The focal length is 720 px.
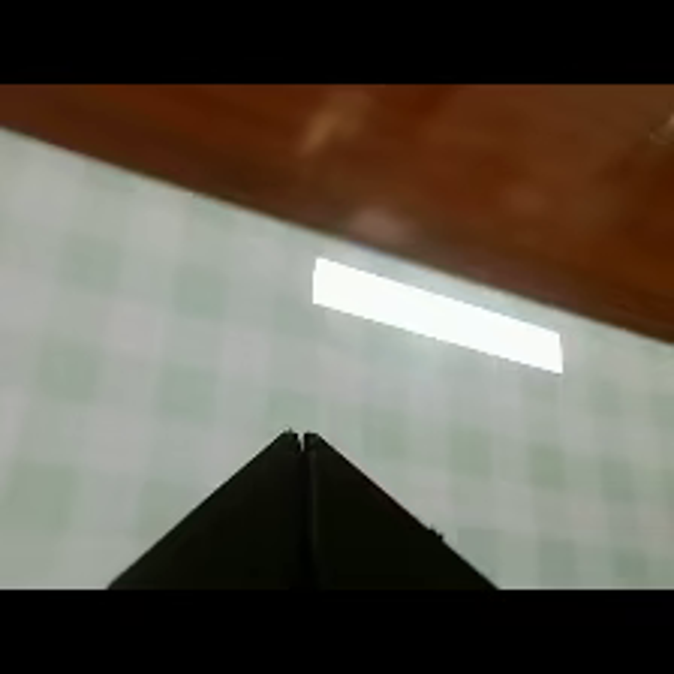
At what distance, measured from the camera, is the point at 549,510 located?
56.3 centimetres

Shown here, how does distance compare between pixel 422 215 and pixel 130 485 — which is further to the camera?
pixel 422 215

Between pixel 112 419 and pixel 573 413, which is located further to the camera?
pixel 573 413

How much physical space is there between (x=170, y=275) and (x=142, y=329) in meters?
0.048

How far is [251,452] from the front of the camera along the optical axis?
0.474m

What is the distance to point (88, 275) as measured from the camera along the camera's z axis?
47.6cm

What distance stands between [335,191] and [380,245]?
0.193 ft

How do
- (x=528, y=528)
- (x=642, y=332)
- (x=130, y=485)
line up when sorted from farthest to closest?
1. (x=642, y=332)
2. (x=528, y=528)
3. (x=130, y=485)

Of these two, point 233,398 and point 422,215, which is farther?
point 422,215

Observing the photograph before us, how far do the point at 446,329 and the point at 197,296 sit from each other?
0.211m

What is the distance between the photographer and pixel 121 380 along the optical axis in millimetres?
457

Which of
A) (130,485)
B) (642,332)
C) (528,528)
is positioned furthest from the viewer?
(642,332)

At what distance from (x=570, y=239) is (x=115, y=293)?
0.450m

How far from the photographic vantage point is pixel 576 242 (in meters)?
0.709

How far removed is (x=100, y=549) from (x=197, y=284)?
0.191 m

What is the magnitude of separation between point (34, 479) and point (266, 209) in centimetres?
26.8

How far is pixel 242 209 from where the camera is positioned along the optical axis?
55.6 cm

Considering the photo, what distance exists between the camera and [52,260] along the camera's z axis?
0.469m

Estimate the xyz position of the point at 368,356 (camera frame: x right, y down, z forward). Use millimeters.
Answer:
(41, 6, 548)

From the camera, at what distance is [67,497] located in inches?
16.37

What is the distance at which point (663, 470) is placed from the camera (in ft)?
2.082

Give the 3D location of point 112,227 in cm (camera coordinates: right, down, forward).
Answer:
(-13.9, -8.4, 49.8)

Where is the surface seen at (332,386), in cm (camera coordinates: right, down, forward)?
(1.3, 2.7, 52.3)
